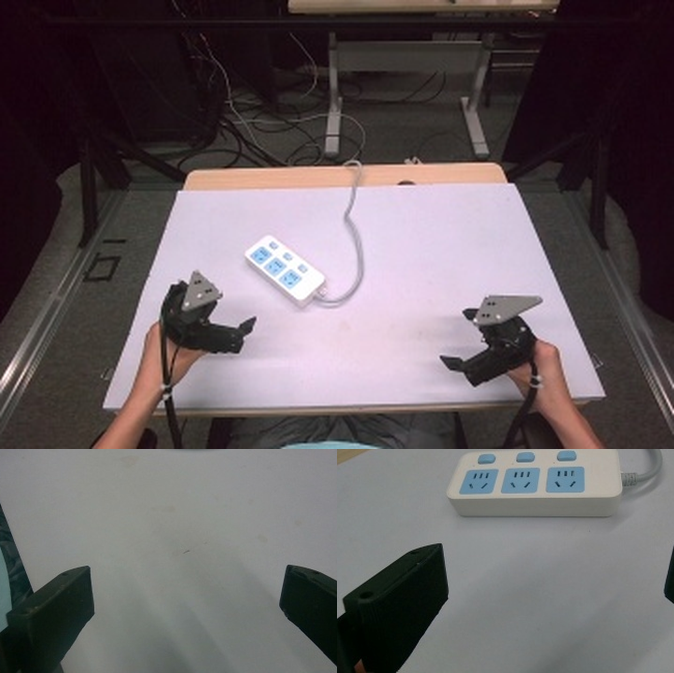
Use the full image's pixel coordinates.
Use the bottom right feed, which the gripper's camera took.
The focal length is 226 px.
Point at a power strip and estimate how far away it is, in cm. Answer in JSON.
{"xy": [537, 481], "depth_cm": 21.1}
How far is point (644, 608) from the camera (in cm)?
17.1
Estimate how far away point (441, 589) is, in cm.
8.6
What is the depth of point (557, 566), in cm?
19.7
